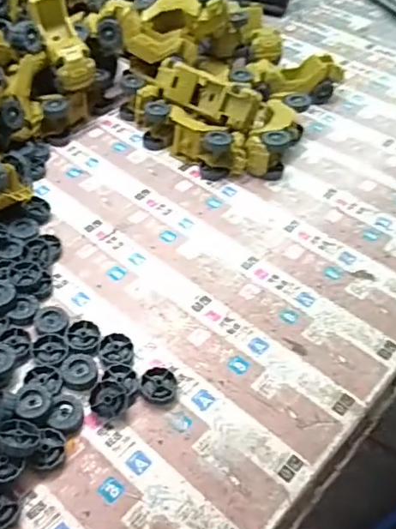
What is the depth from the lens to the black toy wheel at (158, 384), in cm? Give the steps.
Edge pixels: (158, 367), (158, 406)
Actual size across the view ≈ 4.0 cm
Apparent size = 406 − 367 = 39 px
Focal length ≈ 490 px
Distance from the camera = focal length × actual size ÷ apparent size = 490 × 4.0 ÷ 39 = 50.3 cm
